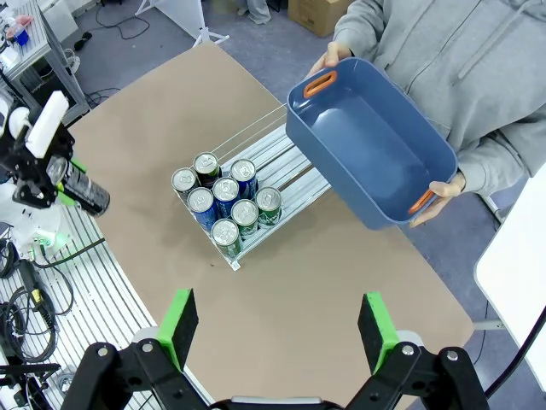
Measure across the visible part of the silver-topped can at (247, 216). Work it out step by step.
Physical span: about 4.6 cm
Edges: (236, 222), (258, 211)
Span in the image = sqrt((258 - 236)^2 + (222 - 211)^2) = 25 px
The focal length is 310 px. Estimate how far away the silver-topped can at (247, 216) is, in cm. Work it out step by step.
Distance from the camera = focal length * physical span / span in the image = 310 * 4.6 / 25 = 57.0 cm
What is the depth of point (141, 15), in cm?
216.0
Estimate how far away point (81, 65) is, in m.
1.974
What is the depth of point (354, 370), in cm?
61.7
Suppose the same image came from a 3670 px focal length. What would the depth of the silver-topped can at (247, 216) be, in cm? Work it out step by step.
Distance from the camera = focal length * physical span / span in the image = 3670 * 4.6 / 25 = 675.3 cm
